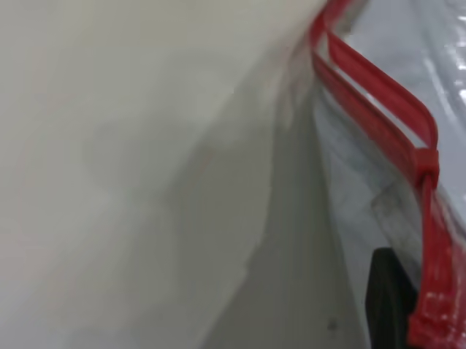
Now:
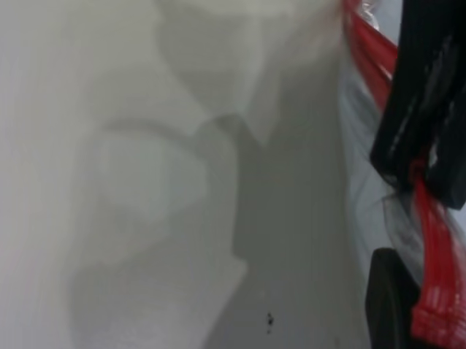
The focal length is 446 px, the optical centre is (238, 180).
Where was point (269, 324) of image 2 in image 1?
[333, 329]
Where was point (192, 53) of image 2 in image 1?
[289, 62]
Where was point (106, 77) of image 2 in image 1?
[211, 62]
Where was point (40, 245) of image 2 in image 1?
[130, 194]
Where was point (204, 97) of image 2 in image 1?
[295, 102]
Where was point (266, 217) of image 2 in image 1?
[340, 225]
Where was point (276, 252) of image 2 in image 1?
[346, 260]
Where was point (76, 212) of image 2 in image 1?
[167, 173]
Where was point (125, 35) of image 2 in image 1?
[233, 32]
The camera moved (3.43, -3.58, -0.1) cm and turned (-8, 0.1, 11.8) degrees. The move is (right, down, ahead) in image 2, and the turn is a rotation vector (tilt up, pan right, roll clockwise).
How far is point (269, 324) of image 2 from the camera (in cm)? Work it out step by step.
Match in image 1: (333, 329)
Lens distortion: small
With the camera's turn undone = (333, 329) rotated by (8, -0.1, -11.8) degrees = (350, 241)
Parallax in y = 241 − 324 = -83 px
Pixels from centre = 241 − 180 = 61 px
Depth = (focal length × move down − pixels from centre × move ahead) ÷ parallax = (446 × (-3.58) − 61 × (-0.1)) ÷ (-83) = (-1596.68 − (-6.1)) ÷ (-83) = -1590.58 ÷ (-83) = 19.2 cm
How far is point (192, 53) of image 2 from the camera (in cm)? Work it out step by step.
Match in image 1: (289, 62)
Lens distortion: small
With the camera's turn undone = (289, 62) rotated by (8, -0.1, -11.8) degrees = (258, -16)
Parallax in y = -16 − 53 = -69 px
Pixels from centre = -16 − 180 = -196 px
Depth = (focal length × move down − pixels from centre × move ahead) ÷ parallax = (446 × (-3.58) − (-196) × (-0.1)) ÷ (-69) = (-1596.68 − 19.6) ÷ (-69) = -1616.28 ÷ (-69) = 23.4 cm
